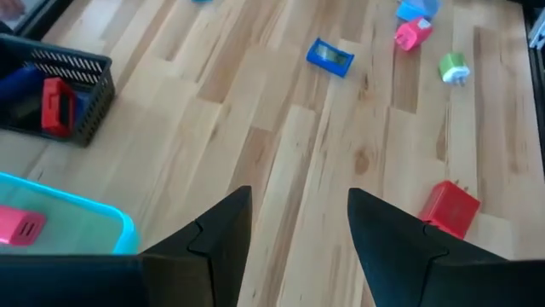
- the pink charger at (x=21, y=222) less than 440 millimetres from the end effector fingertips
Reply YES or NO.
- YES
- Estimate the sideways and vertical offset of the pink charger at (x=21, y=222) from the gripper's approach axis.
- left 261 millimetres, down 98 millimetres
